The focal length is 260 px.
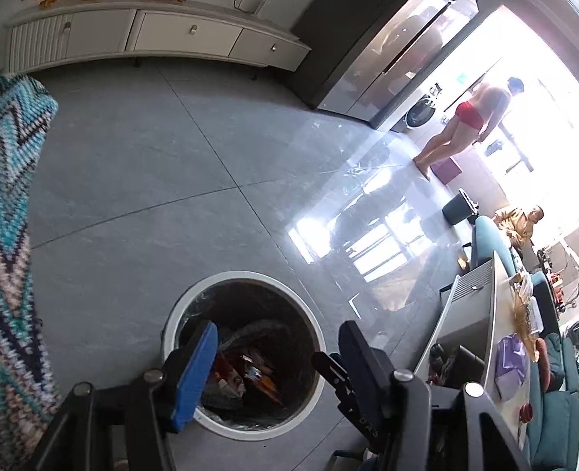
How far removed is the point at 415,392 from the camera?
60mm

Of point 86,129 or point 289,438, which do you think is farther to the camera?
point 86,129

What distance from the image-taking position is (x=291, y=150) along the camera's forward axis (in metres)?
1.20

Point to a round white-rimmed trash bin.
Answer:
(181, 307)

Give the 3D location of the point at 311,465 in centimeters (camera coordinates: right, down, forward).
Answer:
(6.6, 59.5, 47.0)

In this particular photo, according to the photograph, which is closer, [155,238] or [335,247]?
[155,238]

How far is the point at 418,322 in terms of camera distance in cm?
104.9

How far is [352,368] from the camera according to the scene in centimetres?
8.7

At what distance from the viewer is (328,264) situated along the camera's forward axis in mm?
903

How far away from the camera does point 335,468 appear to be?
1.600ft

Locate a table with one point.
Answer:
(504,311)

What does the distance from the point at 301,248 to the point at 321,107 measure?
50.02 inches

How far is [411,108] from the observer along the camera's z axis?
2.51 m

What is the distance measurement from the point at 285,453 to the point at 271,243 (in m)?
0.61

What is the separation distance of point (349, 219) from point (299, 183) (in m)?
0.28

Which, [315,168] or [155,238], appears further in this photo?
[315,168]

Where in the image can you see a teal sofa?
[554,416]

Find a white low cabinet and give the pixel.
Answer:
(156,34)

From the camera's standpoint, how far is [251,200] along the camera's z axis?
0.87 m

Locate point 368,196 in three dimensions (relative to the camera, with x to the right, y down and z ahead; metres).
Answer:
(0.445, -0.225, 1.394)

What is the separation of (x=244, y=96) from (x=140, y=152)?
80.3cm
